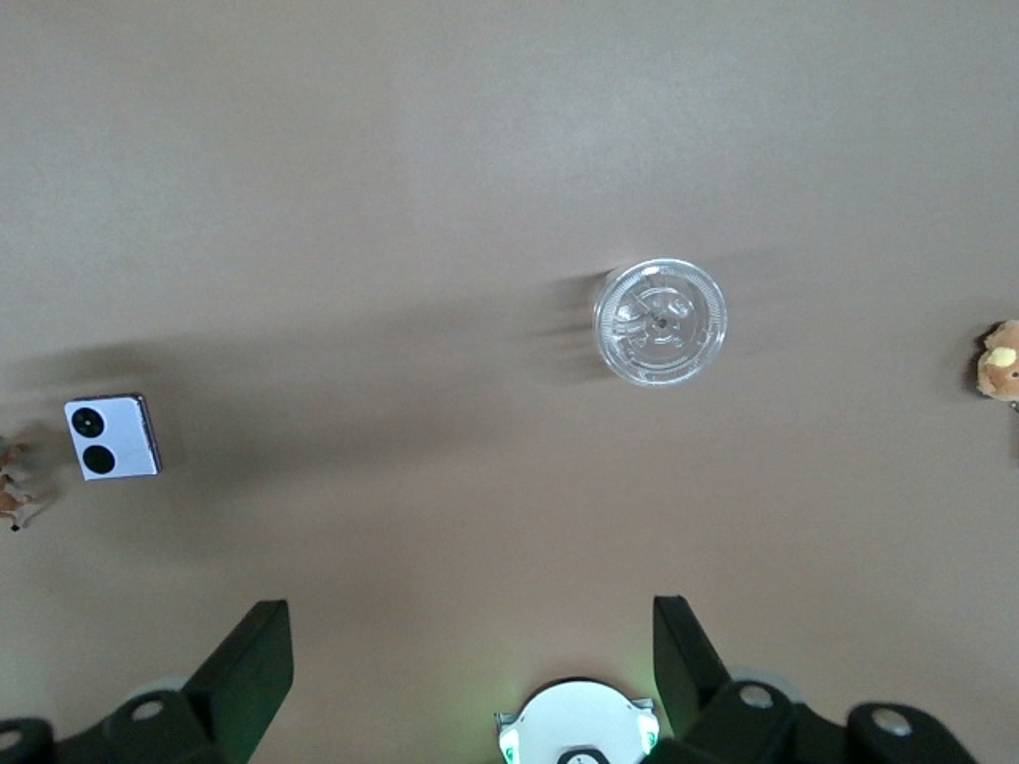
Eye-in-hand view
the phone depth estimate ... 24.0 inches
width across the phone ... 3.2 inches
